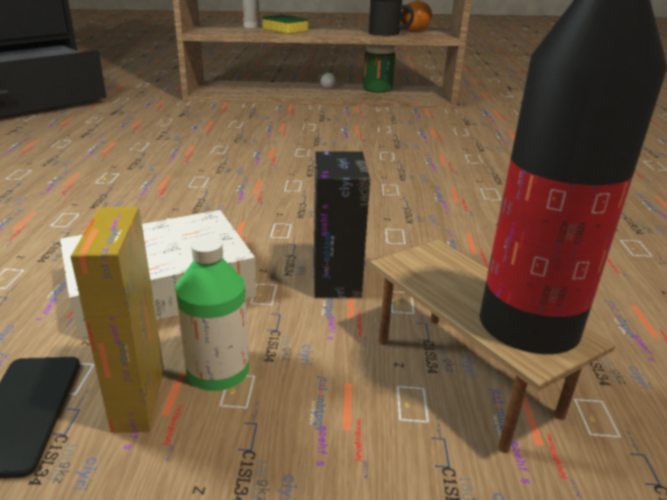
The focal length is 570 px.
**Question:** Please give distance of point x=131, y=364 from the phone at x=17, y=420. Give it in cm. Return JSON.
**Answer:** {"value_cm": 14}

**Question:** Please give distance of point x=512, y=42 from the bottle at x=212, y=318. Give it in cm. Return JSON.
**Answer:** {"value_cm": 225}

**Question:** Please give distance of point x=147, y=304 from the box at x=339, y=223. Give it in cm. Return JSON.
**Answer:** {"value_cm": 25}

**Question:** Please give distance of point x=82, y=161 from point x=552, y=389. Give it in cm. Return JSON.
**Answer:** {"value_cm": 96}

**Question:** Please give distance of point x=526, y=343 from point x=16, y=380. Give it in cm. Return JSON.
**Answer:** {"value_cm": 50}

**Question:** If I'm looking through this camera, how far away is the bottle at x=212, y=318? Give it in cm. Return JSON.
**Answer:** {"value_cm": 53}

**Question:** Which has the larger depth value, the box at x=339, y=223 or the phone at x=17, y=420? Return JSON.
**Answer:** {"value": "box"}

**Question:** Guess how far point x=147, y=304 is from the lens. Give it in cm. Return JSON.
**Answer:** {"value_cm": 53}

